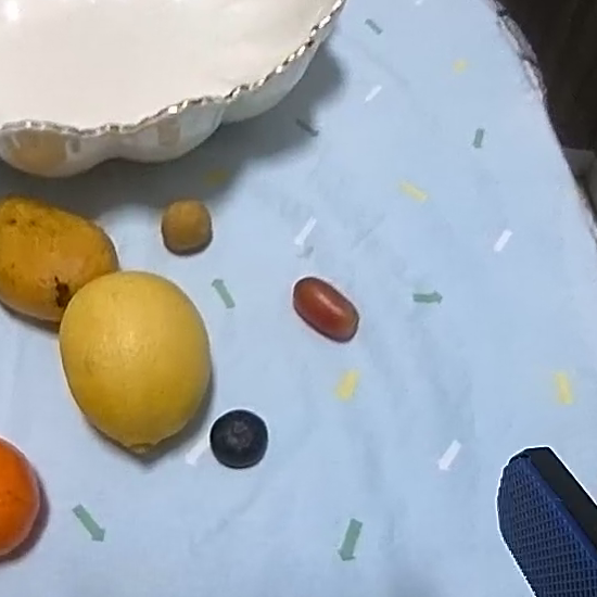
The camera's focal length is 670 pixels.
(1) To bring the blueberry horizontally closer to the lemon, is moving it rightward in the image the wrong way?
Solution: Yes
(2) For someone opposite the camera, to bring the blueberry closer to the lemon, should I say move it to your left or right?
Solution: Right
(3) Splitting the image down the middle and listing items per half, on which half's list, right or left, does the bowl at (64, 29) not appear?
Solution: Right
